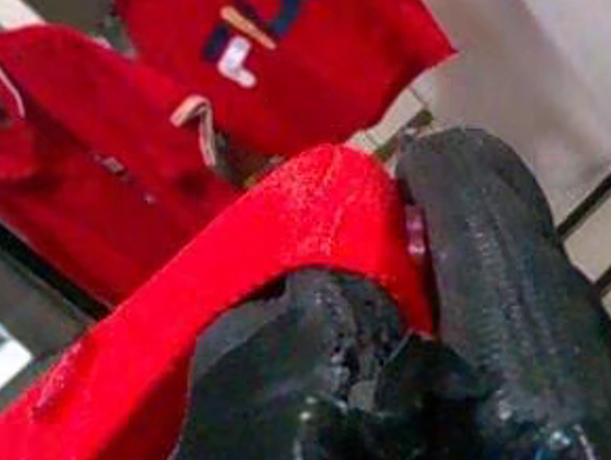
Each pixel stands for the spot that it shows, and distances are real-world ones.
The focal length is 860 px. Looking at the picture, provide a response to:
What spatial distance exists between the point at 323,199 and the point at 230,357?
0.02 metres

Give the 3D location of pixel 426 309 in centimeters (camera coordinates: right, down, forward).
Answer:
(1.1, 0.7, 7.5)

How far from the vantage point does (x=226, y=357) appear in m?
0.07

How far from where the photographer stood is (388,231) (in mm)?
78

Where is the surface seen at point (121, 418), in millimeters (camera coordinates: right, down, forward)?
(-16, 16, 78)

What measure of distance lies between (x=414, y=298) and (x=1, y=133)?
101.6 centimetres

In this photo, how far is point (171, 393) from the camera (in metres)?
0.08

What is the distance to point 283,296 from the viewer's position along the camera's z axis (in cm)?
7.0

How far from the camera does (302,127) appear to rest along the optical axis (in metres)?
1.04

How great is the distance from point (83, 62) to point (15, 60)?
0.281 ft

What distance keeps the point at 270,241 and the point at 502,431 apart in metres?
0.03

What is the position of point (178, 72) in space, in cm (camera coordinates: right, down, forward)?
(-16.0, -19.8, 105.3)

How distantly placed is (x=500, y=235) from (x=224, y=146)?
89.6cm

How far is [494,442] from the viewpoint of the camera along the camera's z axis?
0.205 ft

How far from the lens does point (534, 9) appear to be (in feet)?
3.33

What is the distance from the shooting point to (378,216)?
3.08 inches

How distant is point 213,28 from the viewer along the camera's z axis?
100.9 centimetres
